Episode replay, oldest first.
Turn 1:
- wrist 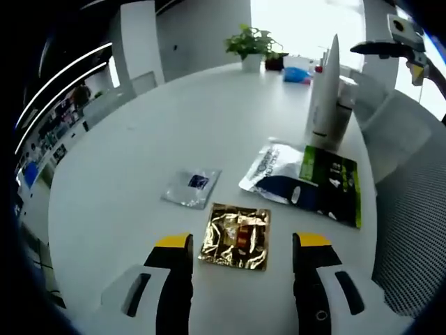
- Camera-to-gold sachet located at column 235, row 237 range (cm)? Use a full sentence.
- The camera sees the gold sachet located at column 235, row 237 at a depth of 13.2 cm.
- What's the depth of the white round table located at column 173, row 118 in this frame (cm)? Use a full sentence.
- The distance from the camera to the white round table located at column 173, row 118 comes out to 33.6 cm.
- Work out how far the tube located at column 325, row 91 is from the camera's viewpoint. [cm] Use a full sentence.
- Relative to the camera, the tube located at column 325, row 91 sits at a depth of 14.2 cm.
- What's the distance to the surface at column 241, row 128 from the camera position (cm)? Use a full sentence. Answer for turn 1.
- The range from the camera to the surface at column 241, row 128 is 26.9 cm.
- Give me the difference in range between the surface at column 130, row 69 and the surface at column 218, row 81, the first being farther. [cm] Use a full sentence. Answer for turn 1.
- The camera's distance to the surface at column 130, row 69 is greater than its distance to the surface at column 218, row 81 by 84.2 cm.
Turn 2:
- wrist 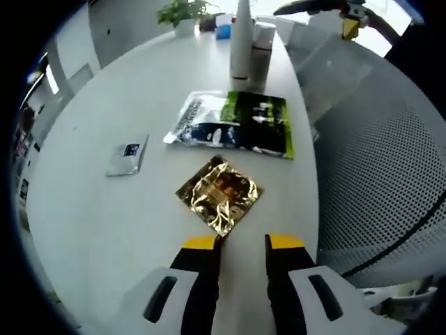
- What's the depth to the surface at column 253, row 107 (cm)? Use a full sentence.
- The z-distance from the camera to the surface at column 253, row 107 is 19.6 cm.
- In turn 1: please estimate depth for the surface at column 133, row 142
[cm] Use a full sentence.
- The surface at column 133, row 142 is at a depth of 27.9 cm.
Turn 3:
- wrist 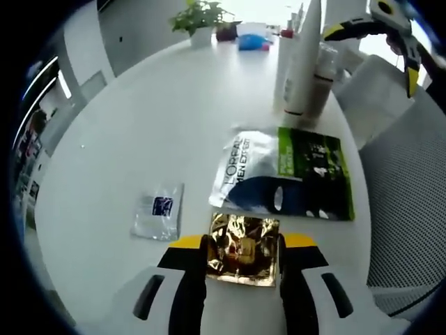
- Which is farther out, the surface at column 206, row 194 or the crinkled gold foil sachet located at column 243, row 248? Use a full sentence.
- Between the surface at column 206, row 194 and the crinkled gold foil sachet located at column 243, row 248, the more distant from the lens is the surface at column 206, row 194.
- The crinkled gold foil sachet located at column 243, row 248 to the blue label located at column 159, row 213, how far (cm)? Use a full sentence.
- The blue label located at column 159, row 213 lies at a distance from the crinkled gold foil sachet located at column 243, row 248 of about 9.0 cm.
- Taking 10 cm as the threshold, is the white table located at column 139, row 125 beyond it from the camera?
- yes
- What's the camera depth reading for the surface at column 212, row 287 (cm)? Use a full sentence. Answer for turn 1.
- The distance from the camera to the surface at column 212, row 287 comes out to 9.9 cm.
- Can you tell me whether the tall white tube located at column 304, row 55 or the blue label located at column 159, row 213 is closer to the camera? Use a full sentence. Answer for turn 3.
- Between the blue label located at column 159, row 213 and the tall white tube located at column 304, row 55, the nearer to the camera turns out to be the tall white tube.
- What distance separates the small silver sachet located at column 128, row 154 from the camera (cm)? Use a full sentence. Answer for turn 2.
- By my estimate, the small silver sachet located at column 128, row 154 is 15.8 cm from the camera.
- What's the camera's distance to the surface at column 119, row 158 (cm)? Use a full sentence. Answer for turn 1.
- The estimated depth of the surface at column 119, row 158 from the camera is 24.2 cm.
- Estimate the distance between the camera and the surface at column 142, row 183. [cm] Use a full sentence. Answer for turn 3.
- The scene depth at the surface at column 142, row 183 is 15.5 cm.
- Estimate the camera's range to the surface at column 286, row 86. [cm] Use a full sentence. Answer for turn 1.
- The z-distance from the camera to the surface at column 286, row 86 is 49.7 cm.
